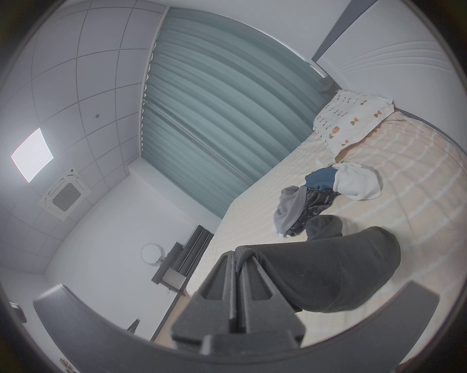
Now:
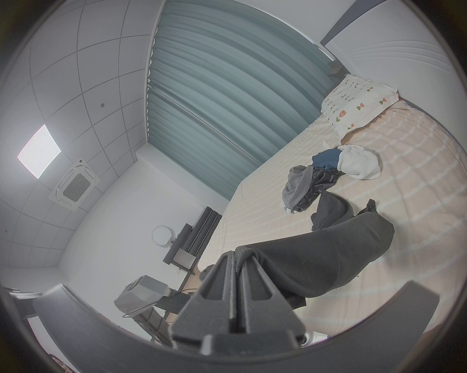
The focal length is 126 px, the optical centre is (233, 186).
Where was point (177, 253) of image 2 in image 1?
[167, 273]
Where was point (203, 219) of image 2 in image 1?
[195, 238]
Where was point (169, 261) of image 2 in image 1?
[158, 280]
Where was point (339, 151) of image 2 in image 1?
[335, 170]
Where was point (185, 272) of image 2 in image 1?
[175, 293]
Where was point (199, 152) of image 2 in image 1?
[192, 170]
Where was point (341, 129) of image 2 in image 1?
[335, 145]
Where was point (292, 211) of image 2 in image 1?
[285, 236]
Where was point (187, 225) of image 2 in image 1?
[177, 244]
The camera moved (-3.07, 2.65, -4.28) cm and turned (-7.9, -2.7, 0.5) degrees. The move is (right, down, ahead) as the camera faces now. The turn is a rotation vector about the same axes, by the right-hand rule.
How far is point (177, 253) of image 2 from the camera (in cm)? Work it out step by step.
In image 1: (167, 273)
Lens distortion: too large to triangulate
Depth ≈ 266.8 cm
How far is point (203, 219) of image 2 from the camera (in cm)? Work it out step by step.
In image 1: (195, 238)
Lens distortion: small
With the camera's turn undone = (195, 238) rotated by (7.9, 2.7, -0.5) degrees = (203, 218)
Parallax in y = 218 - 219 = -1 px, too small to triangulate
Depth ≈ 300.0 cm
